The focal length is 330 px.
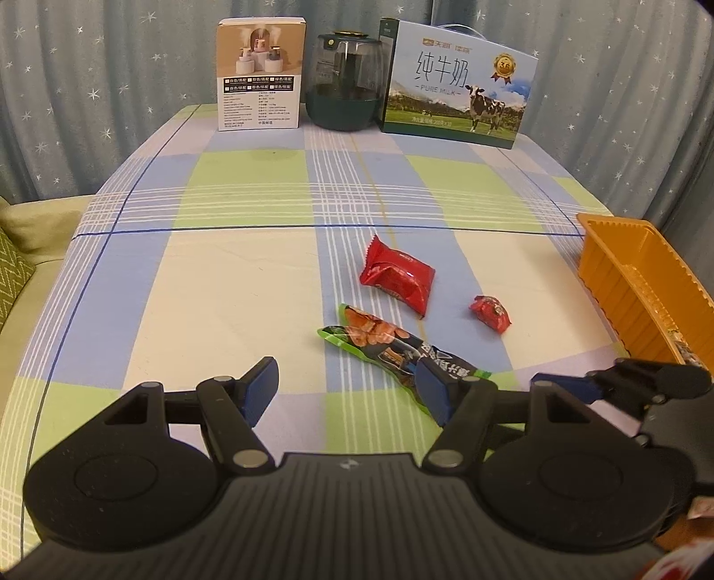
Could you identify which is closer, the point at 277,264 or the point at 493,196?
the point at 277,264

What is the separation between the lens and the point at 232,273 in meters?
0.272

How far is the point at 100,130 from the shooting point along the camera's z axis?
0.596m

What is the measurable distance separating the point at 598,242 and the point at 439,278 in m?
0.177

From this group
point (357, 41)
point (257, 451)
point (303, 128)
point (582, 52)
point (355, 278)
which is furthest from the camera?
point (582, 52)

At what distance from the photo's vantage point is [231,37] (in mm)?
368

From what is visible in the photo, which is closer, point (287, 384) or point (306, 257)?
point (287, 384)

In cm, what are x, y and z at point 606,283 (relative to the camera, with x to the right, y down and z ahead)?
(27.4, 0.2, 27.5)

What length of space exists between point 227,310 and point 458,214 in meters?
0.273

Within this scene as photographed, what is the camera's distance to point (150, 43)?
1.604 ft

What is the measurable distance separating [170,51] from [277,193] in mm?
533

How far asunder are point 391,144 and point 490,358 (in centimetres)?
37.2

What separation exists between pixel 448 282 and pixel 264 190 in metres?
0.223

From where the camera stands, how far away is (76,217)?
610 mm

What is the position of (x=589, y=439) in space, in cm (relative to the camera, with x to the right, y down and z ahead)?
(5.5, 3.6, 5.5)

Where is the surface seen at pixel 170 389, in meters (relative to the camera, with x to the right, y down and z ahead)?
(-0.120, 0.073, 0.195)

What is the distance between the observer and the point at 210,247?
29.1 centimetres

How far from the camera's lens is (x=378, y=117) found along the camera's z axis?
0.524 metres

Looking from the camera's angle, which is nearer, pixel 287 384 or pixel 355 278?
pixel 287 384

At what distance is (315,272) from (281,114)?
0.332 metres

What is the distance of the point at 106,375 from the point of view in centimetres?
18.9

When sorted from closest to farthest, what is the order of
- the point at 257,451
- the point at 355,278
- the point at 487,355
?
the point at 257,451, the point at 487,355, the point at 355,278

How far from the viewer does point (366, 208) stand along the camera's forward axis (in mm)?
355
